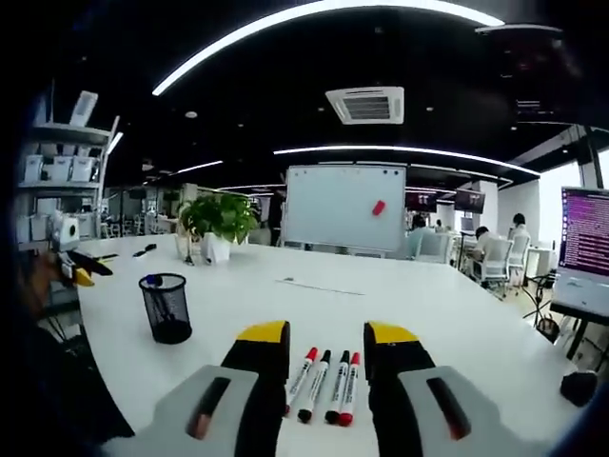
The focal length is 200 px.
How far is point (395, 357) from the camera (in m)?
0.069
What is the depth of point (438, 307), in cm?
43.8
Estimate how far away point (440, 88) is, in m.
1.692
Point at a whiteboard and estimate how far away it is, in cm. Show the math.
Location: (333, 199)
Opposite edges: (343, 246), (346, 166)
Size in the image = √((346 − 343)² + (246 − 166)²) = 80 px
Actual size ≈ 59.1 cm
Depth = focal length × actual size / size in the image = 200 × 59.1 / 80 = 147.8 cm
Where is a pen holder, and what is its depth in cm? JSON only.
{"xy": [164, 288], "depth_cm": 21.9}
